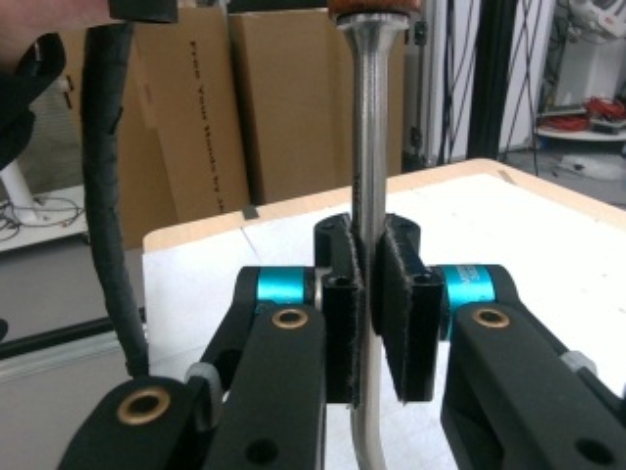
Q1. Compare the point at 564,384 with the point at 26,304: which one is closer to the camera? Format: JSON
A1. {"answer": "point at 564,384"}

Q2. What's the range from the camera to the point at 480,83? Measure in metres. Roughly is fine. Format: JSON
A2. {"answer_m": 1.4}

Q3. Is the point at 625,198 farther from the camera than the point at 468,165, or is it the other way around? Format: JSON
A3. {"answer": "point at 625,198"}

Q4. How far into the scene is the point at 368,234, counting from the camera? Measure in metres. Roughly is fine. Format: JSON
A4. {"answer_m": 0.1}

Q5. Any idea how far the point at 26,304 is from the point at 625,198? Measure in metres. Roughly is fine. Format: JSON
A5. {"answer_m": 2.8}

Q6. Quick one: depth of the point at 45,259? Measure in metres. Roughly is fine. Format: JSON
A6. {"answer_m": 2.1}

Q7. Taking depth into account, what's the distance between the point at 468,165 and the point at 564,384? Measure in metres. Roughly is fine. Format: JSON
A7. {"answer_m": 0.7}

